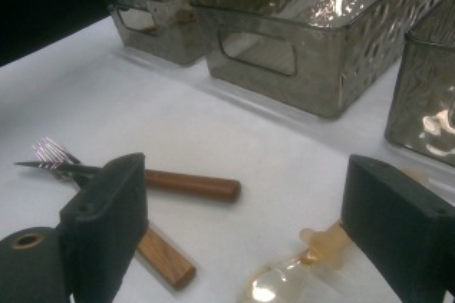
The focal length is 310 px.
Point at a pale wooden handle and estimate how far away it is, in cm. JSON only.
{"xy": [172, 266], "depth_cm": 17.5}
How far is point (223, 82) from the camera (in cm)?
32.1
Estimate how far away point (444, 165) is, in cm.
19.8
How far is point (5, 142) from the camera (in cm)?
32.2
